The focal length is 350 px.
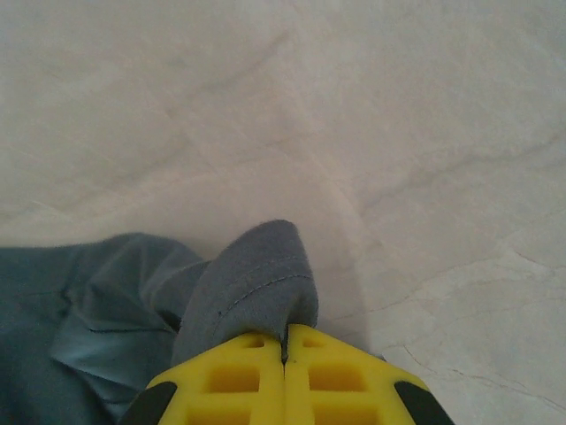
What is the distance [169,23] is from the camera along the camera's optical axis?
0.23m

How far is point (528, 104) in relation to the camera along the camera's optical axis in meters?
0.23

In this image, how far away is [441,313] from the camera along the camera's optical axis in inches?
8.58

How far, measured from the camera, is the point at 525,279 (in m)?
0.22

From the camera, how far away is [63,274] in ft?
0.68

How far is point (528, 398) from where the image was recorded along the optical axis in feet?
0.71

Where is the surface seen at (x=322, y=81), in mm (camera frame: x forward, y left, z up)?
(227, -28, 86)

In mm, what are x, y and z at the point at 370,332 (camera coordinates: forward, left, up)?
(215, -57, -74)

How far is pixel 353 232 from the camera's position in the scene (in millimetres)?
220

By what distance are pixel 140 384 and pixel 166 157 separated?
0.448 ft

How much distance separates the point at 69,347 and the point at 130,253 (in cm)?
6.3

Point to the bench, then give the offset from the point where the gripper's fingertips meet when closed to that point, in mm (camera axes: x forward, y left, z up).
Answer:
[398,133], offset (134, -77, 88)

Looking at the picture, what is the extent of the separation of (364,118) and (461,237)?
0.10 metres

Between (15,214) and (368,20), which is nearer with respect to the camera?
(15,214)

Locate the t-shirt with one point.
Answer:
[252,283]

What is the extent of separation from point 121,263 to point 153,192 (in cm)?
4.6

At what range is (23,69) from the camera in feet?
0.71
